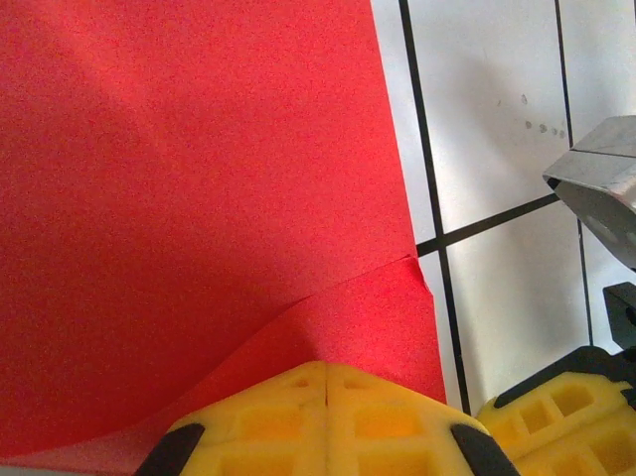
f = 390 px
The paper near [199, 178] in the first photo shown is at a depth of 7.9 centimetres.
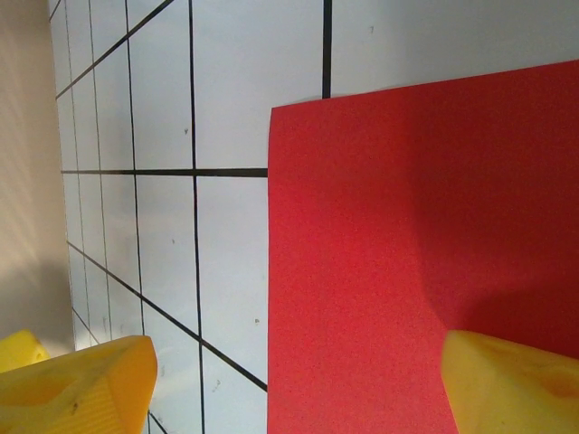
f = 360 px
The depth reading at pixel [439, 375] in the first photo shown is 12.1 centimetres.
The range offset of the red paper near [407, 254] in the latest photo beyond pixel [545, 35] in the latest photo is 2.9 centimetres.
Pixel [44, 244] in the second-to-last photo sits 6.4 centimetres from the camera.
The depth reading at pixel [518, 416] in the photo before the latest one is 12.3 centimetres.
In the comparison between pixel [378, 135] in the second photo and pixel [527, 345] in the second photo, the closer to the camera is pixel [527, 345] in the second photo.
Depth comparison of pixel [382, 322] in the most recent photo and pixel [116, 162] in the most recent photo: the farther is pixel [116, 162] in the most recent photo.
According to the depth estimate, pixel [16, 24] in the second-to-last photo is 6.2 centimetres from the camera.
